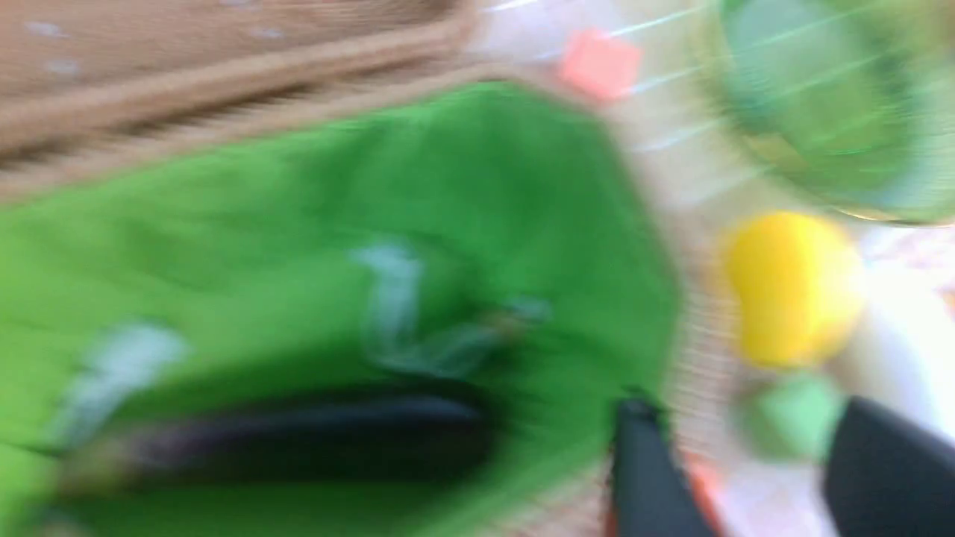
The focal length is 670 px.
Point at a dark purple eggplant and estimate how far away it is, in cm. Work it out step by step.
Position in the image: (389, 431)
Edges: (88, 444), (497, 428)
Size in the image = sqrt((497 - 88)^2 + (444 - 428)^2) = 409 px
True size: about 15.0 cm
Distance = focal length * true size / size in the image = 670 * 15.0 / 409 = 24.6 cm
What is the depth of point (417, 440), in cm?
26.3
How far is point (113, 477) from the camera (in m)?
0.24
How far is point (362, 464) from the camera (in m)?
0.26
